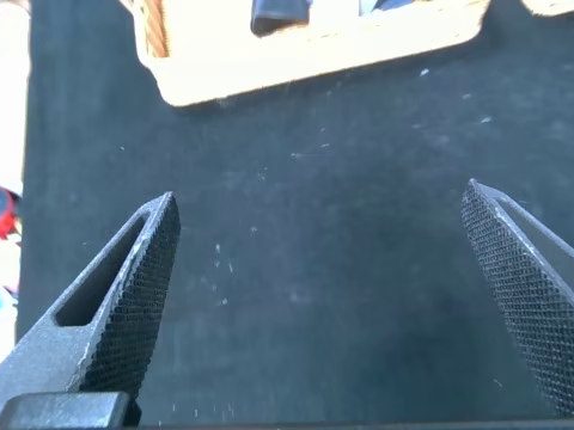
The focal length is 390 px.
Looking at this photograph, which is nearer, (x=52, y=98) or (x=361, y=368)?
(x=361, y=368)

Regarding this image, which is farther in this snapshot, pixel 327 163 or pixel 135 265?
pixel 327 163

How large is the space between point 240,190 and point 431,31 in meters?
0.282

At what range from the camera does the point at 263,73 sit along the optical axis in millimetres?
448

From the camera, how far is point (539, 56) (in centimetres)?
46.1

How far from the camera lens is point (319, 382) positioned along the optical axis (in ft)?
1.090

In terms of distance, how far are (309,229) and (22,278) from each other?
30.2 cm

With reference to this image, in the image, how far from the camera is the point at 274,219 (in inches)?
15.81

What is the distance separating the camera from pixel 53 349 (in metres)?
0.073

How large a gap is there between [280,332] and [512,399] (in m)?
0.201

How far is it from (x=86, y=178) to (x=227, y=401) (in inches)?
11.60

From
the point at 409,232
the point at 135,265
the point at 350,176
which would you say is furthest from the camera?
the point at 350,176

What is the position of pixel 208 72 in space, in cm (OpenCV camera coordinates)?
(-8.8, -16.0, 43.1)

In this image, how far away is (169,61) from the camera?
40.8 centimetres

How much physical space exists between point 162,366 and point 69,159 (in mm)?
272

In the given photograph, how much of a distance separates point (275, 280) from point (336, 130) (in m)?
0.184

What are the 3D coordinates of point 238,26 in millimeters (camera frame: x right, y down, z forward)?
(-63, -244, 498)

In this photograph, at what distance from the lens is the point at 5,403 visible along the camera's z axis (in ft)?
0.210

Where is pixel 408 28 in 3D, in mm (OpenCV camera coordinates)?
(134, -207, 424)

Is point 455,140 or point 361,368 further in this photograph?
point 455,140

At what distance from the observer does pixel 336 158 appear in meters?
0.425

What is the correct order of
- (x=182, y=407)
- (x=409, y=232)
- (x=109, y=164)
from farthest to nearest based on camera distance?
(x=109, y=164) > (x=409, y=232) > (x=182, y=407)

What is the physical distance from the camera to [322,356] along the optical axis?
1.119 feet
